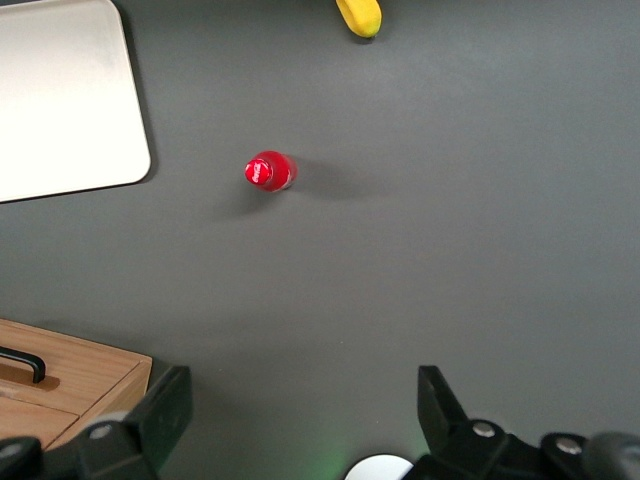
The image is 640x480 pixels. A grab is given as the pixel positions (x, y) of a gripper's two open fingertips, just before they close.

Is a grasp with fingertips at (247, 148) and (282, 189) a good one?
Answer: Yes

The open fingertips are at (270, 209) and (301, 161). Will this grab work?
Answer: No

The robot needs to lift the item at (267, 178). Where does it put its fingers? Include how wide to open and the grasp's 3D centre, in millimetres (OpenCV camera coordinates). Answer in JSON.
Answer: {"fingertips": [[264, 194], [271, 151]], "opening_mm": 51, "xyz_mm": [-66, -79, 449]}

